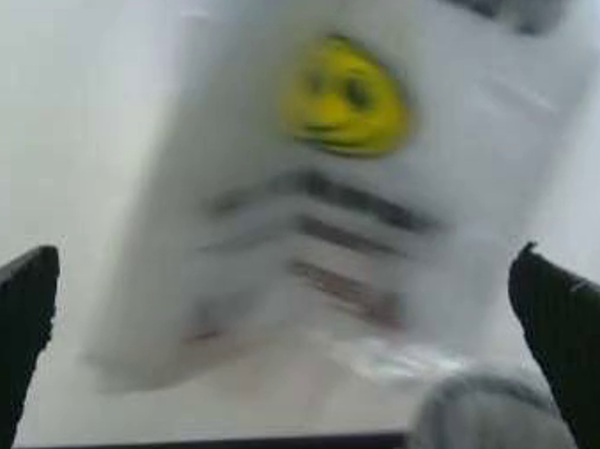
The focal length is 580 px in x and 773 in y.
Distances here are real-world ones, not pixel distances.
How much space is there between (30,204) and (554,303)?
369 mm

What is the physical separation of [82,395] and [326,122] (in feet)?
0.92

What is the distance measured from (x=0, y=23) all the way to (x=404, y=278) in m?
0.32

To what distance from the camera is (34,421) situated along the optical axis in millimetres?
484

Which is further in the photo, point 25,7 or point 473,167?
point 473,167

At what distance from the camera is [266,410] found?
55.9 centimetres

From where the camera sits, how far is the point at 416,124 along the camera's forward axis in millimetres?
428

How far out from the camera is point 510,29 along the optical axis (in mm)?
403

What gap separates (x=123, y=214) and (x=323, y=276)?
16.2 cm

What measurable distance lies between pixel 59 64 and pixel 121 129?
2.08 inches

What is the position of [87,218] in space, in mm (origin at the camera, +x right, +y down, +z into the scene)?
(-159, -4, 412)

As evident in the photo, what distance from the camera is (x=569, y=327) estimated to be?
0.367ft

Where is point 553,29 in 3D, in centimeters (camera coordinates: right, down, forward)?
(16.3, -9.5, 40.1)

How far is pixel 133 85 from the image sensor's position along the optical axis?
38.1cm

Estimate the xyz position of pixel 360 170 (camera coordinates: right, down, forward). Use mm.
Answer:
(43, -29, 438)

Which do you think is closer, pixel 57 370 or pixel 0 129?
pixel 0 129

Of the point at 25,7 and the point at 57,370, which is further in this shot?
the point at 57,370

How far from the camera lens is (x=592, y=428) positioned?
106 mm

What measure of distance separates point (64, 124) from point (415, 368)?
31.8cm

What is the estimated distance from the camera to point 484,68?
1.355 ft

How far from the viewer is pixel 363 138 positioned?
16.79 inches
